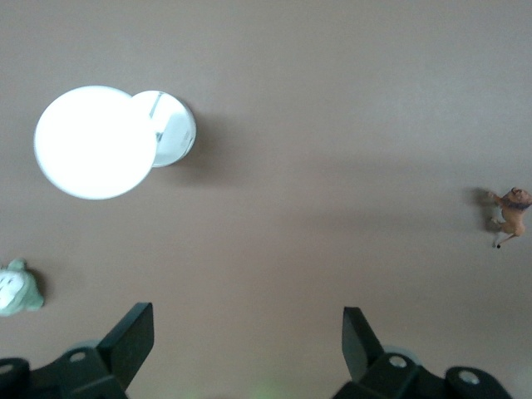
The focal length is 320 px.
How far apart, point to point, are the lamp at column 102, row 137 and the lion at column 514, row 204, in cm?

Roughly 61.6 centimeters.

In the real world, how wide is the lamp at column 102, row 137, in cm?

Roughly 11.2 centimeters.

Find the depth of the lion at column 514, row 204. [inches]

Roughly 20.9 inches.

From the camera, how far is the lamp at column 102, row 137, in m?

Roughly 0.330 meters.

